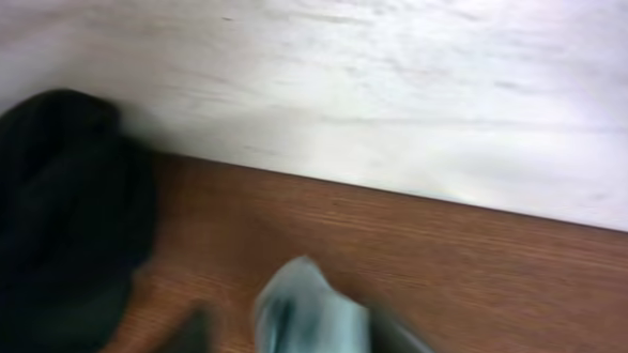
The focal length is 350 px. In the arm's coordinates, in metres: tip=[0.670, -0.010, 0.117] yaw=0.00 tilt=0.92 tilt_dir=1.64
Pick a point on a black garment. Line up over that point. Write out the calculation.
Black garment: at (51, 192)
Going straight down, the gripper lands at: (303, 339)
Gap right in the picture: about -0.140 m
Gap up in the picture: about 0.075 m
Picture right, in the arm's axes = (cos(yaw), sin(yaw)) = (cos(0.00), sin(0.00)) = (1.000, 0.000)
Picture up, in the arm's axes = (-sin(yaw), cos(yaw)) = (0.000, 1.000)
Move = gap right * picture right + gap up * picture up = -0.140 * (1.000, 0.000) + 0.075 * (0.000, 1.000) = (-0.140, 0.075) m
Goal = tip + move = (0.670, -0.010) + (-0.140, 0.075) = (0.530, 0.065) m
Distance to move = sqrt((-0.140)^2 + 0.075^2) = 0.159 m
Lined up already (within 0.02 m)? 0.159 >= 0.02, so no
